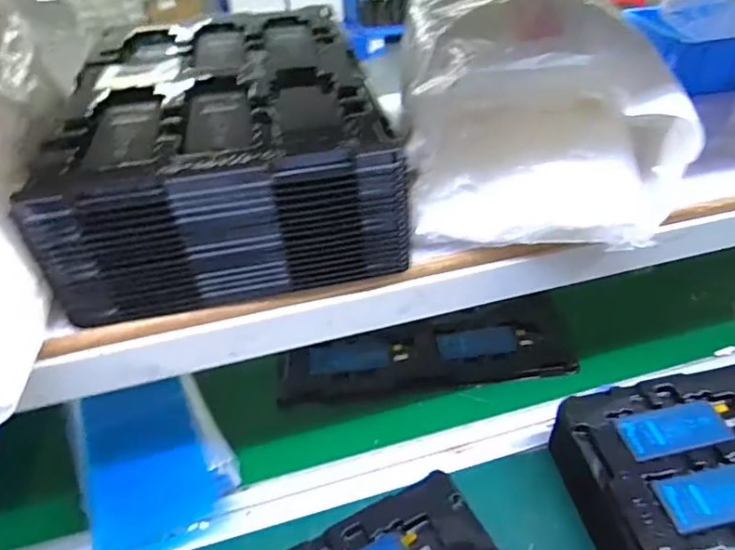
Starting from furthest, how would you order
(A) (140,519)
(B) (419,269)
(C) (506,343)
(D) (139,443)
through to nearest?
1. (C) (506,343)
2. (D) (139,443)
3. (A) (140,519)
4. (B) (419,269)

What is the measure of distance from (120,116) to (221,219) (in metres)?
0.125

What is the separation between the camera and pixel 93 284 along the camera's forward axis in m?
0.371

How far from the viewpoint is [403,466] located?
0.547m

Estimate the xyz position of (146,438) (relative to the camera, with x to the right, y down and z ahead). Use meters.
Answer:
(-0.202, 0.150, 0.541)

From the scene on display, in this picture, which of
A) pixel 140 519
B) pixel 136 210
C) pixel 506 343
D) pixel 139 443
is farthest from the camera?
pixel 506 343

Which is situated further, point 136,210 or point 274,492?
point 274,492

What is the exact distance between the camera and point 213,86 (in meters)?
0.444

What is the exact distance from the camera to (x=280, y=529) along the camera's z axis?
0.514 metres

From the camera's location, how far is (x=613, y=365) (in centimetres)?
61.9

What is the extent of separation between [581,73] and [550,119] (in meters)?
0.052

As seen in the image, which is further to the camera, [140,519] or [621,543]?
[140,519]

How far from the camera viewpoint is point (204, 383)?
1.998 ft

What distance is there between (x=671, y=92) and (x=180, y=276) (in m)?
0.359

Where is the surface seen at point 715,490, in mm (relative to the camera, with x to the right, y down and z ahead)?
(280, 173, 439)

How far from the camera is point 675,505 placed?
1.406 ft

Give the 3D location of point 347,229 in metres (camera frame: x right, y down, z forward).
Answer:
(-0.013, -0.031, 0.382)

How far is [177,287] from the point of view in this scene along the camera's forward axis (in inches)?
15.25

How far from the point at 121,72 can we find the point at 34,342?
0.783 feet

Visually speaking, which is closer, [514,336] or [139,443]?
[139,443]

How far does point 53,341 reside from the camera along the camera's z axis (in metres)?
0.384

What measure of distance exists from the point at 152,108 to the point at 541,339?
463 millimetres

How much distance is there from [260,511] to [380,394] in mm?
165
